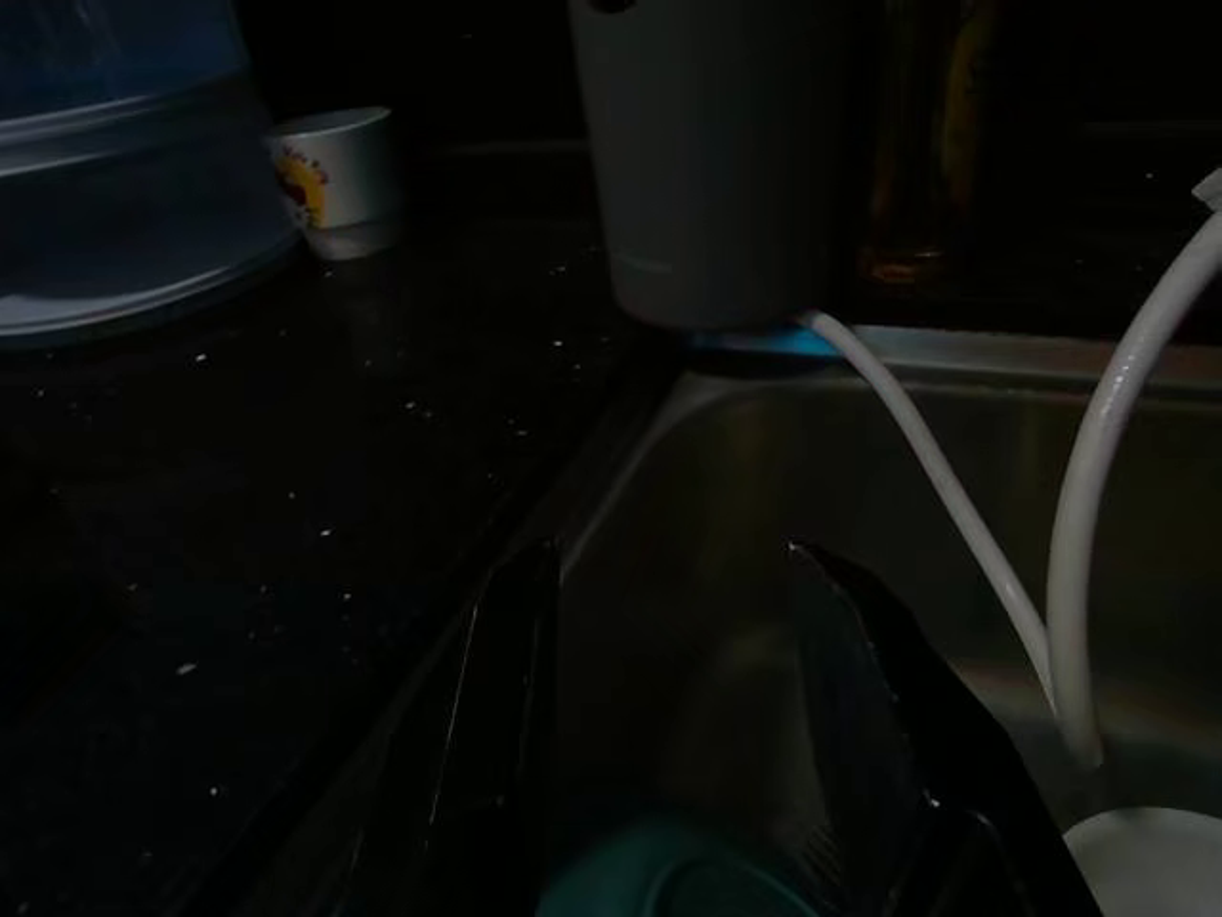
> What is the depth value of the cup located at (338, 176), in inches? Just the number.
19.2
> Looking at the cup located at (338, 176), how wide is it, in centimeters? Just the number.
7.6
